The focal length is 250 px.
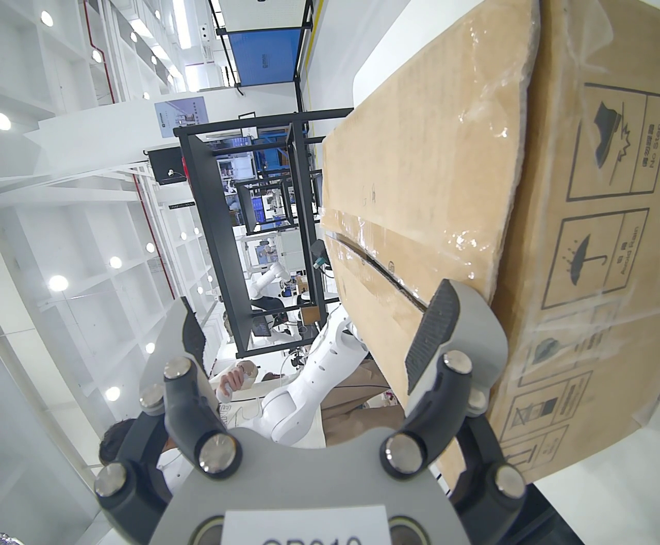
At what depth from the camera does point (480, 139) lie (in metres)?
0.08

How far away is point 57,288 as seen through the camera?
3.06 m

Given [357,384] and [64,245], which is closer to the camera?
[357,384]

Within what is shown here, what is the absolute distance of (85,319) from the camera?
133.23 inches

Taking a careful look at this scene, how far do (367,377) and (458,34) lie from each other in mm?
1013

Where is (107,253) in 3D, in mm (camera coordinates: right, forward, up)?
(-3509, 3946, 366)

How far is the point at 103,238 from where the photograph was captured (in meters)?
3.90

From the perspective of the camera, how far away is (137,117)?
2853 millimetres

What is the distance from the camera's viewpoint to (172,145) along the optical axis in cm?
304.5

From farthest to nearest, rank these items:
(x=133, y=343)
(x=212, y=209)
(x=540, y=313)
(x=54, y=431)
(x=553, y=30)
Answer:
(x=133, y=343) → (x=54, y=431) → (x=212, y=209) → (x=540, y=313) → (x=553, y=30)

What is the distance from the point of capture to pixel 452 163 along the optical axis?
9.6 cm

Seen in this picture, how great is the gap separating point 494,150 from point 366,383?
38.64 inches

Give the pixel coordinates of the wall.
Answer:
(241, 107)

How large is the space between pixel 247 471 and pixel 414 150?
13.9 centimetres

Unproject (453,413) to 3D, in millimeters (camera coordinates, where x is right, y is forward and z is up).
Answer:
(34, 65, -36)

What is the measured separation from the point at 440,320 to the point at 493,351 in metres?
0.02

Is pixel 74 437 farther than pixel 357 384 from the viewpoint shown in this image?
Yes

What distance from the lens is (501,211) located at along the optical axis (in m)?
0.08
